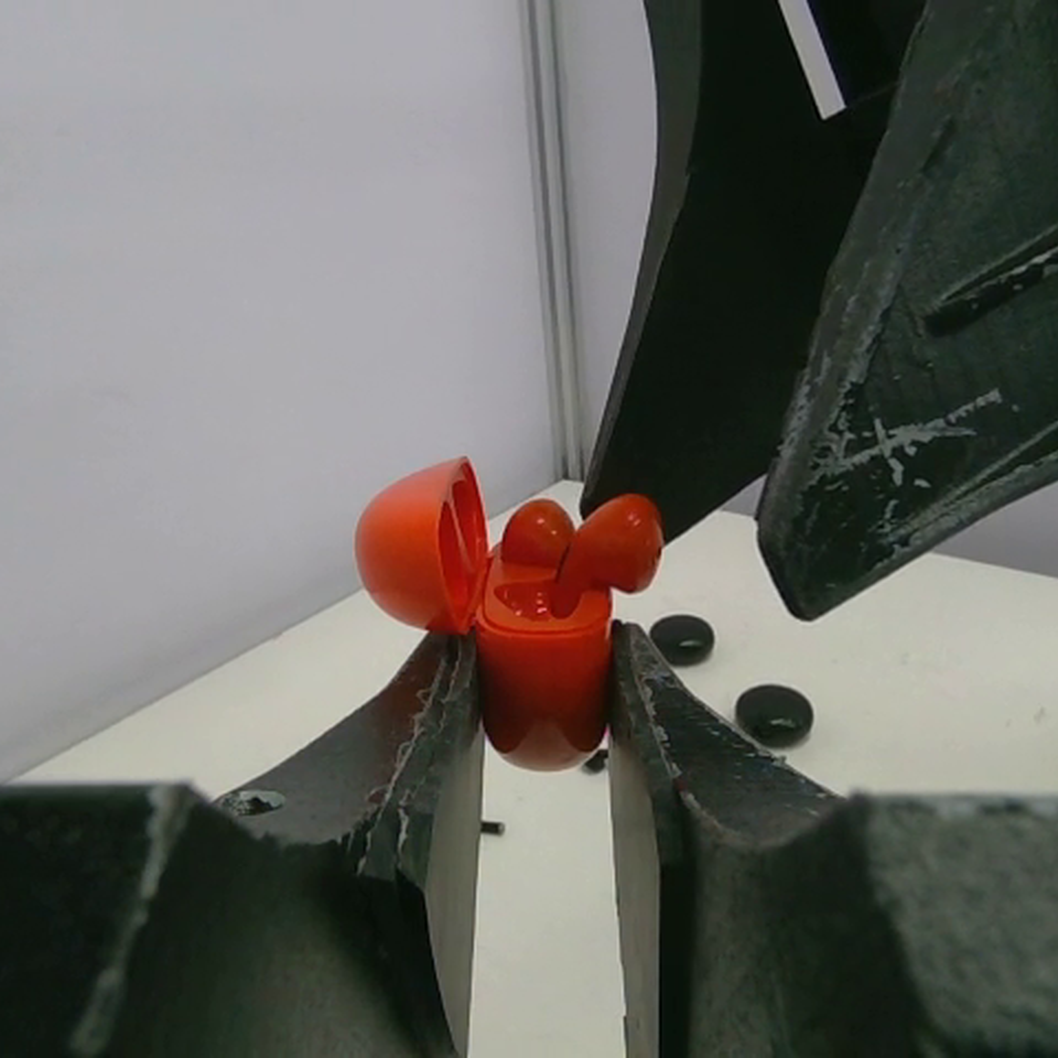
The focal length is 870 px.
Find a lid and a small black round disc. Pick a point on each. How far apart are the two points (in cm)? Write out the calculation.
Lid: pixel (422, 534), depth ≈ 12.4 cm
Small black round disc: pixel (774, 715), depth ≈ 54.2 cm
Gap in the image plane ≈ 19.6 cm
Depth gap = 54.2 - 12.4 = 41.8 cm
Total distance = √(gap in the image plane² + depth gap²) = √(19.6² + 41.8²) = 46.2 cm
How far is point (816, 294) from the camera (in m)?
0.158
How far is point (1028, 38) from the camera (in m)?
0.099
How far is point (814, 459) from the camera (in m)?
0.096
